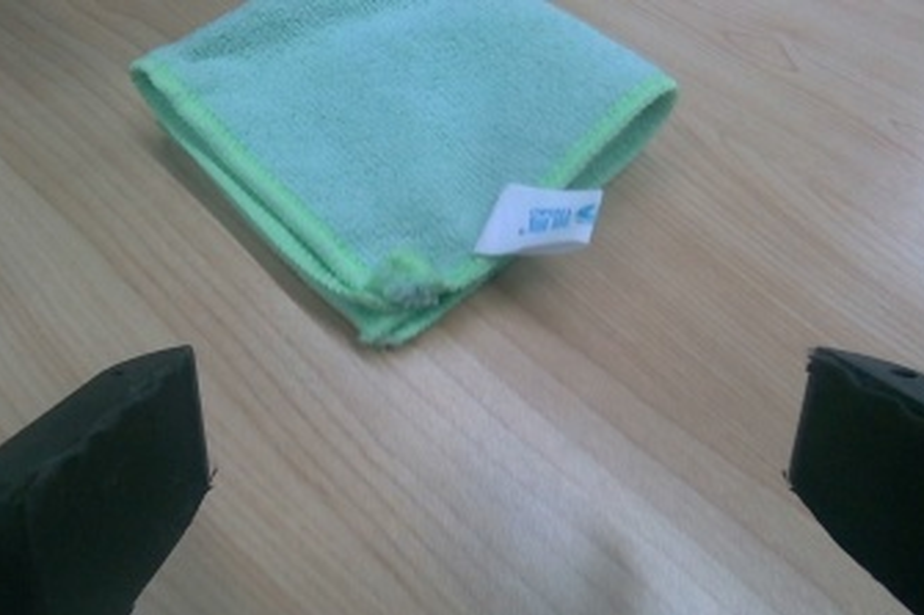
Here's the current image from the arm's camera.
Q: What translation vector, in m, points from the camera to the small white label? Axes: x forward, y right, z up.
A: 0.153, 0.026, 0.028
